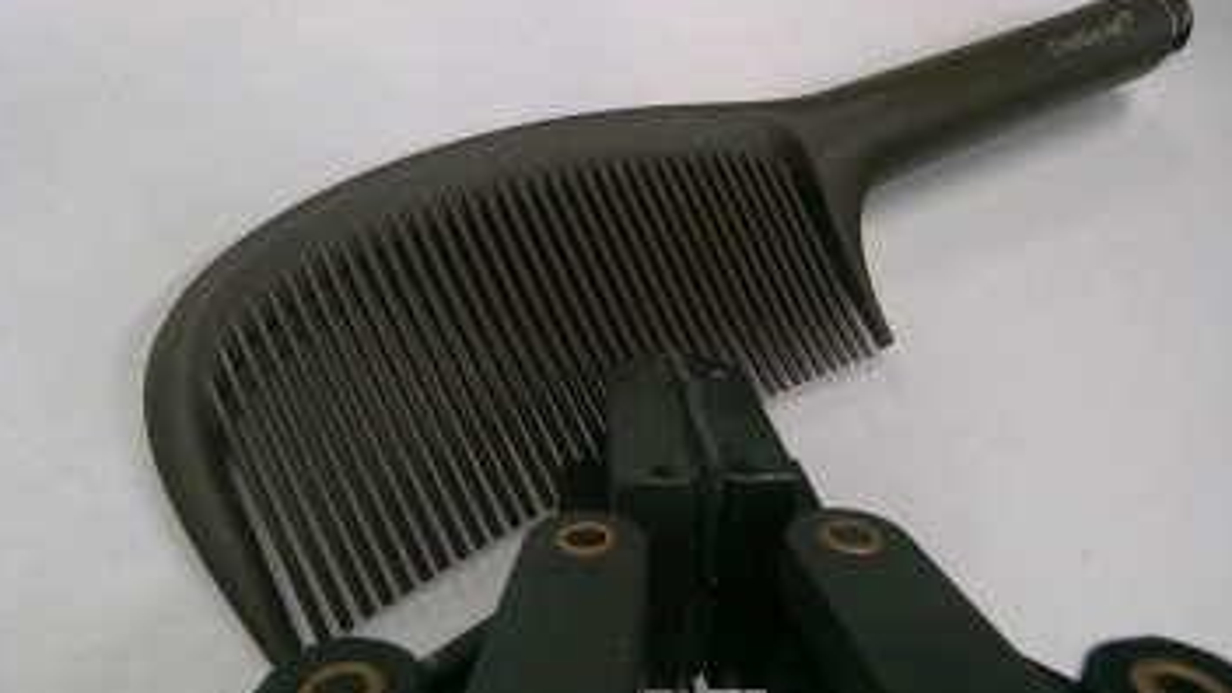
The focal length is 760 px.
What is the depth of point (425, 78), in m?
0.12
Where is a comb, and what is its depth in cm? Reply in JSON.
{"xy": [393, 344], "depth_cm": 10.2}
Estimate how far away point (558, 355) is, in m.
0.11
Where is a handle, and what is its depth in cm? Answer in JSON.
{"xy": [887, 120], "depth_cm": 13.3}
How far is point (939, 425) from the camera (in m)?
0.13
